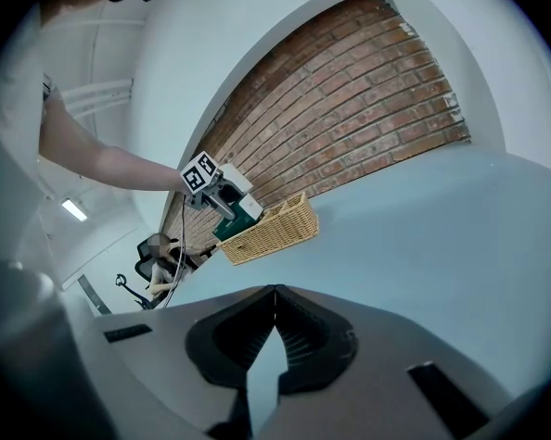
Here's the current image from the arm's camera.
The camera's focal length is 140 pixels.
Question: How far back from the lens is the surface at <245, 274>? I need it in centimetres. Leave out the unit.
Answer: 35.5

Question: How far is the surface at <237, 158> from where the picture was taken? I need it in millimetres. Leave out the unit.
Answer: 781

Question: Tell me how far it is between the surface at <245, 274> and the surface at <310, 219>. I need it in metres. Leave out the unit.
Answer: 0.221

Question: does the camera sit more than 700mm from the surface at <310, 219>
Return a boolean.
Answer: False

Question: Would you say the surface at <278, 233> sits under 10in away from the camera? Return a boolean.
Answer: False

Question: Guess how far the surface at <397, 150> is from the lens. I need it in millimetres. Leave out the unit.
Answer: 396

